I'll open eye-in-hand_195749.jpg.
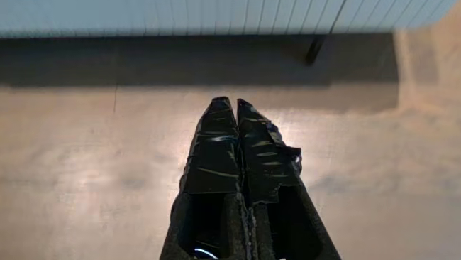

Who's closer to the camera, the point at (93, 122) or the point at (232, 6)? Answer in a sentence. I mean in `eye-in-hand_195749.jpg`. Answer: When the point at (93, 122) and the point at (232, 6) are compared by distance to the camera, the closer is the point at (232, 6).
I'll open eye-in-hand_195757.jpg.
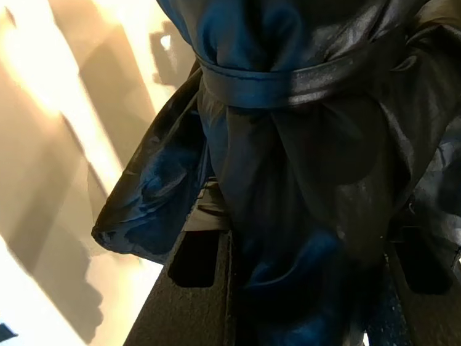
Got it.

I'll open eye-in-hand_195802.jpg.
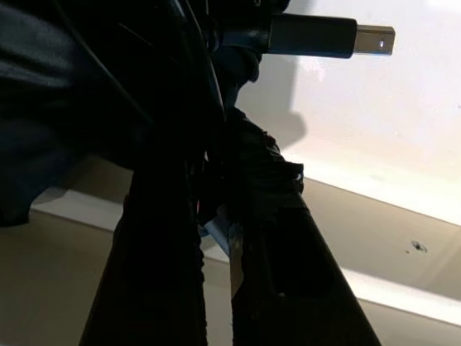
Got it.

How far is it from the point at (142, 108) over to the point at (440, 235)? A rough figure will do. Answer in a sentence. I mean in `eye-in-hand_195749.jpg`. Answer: A straight line from the point at (142, 108) to the point at (440, 235) would be 20 inches long.
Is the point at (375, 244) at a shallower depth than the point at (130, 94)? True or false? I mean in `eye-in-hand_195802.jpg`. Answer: false
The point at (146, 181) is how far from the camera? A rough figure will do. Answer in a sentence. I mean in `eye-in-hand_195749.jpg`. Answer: The distance between the lens and the point at (146, 181) is 29 inches.
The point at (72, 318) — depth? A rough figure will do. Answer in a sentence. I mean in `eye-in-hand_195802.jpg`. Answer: Measured from the camera, the point at (72, 318) is 6 inches away.
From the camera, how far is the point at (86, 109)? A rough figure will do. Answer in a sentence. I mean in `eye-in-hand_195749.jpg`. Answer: Looking through the camera, the point at (86, 109) is about 30 inches away.
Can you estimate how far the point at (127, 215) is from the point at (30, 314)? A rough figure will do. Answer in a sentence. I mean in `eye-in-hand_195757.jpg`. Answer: As the crow flies, the point at (30, 314) to the point at (127, 215) is 2 inches.
